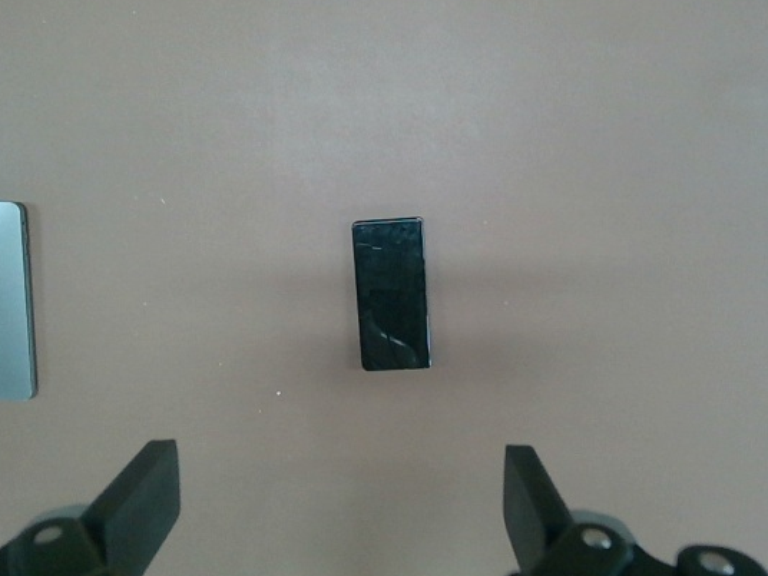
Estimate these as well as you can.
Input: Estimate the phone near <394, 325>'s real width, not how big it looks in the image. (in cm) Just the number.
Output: 6.8
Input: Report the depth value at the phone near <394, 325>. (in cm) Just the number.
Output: 57.0
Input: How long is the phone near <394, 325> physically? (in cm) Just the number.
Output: 15.5
